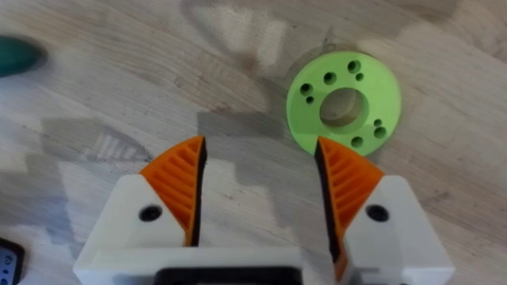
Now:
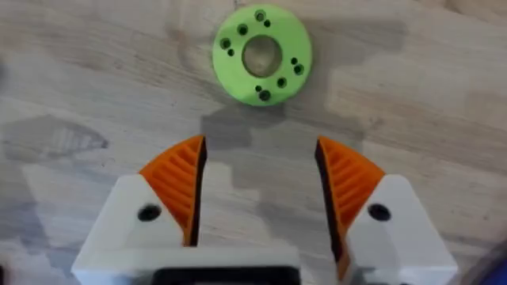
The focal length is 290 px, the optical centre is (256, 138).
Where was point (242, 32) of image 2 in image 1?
[327, 80]
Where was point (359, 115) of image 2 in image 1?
[425, 185]
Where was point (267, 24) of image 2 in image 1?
[359, 78]
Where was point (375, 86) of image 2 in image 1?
[452, 159]
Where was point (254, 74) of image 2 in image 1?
[326, 121]
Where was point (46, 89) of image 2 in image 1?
[96, 92]
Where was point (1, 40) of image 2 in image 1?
[56, 31]
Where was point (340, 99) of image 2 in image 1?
[410, 164]
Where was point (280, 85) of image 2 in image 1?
[354, 143]
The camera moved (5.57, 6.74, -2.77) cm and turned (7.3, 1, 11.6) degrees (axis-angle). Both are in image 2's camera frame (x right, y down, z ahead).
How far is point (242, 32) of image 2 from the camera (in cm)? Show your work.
In image 1: (327, 80)
Lens distortion: small
With the camera's turn undone = (327, 80) rotated by (-7.3, -1, -11.6) degrees = (311, 105)
Disparity in y = 105 - 32 = 73 px
Pixels from centre = 105 - 138 = -33 px
Depth = (focal length * move down - pixels from centre * move ahead) / disparity = (290 * 6.74 - (-33) * (-2.77)) / 73 = (1954.6 - 91.41) / 73 = 1863.19 / 73 = 25.5 cm
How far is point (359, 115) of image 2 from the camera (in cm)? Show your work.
In image 1: (425, 185)
Lens distortion: small
With the camera's turn undone = (425, 185) rotated by (-7.3, -1, -11.6) degrees = (432, 188)
Disparity in x = 432 - 359 = 73 px
Pixels from centre = 432 - 256 = 176 px
Depth = (focal length * move right - pixels from centre * move ahead) / disparity = (290 * 5.57 - 176 * (-2.77)) / 73 = (1615.3 - (-487.52)) / 73 = 2102.82 / 73 = 28.8 cm
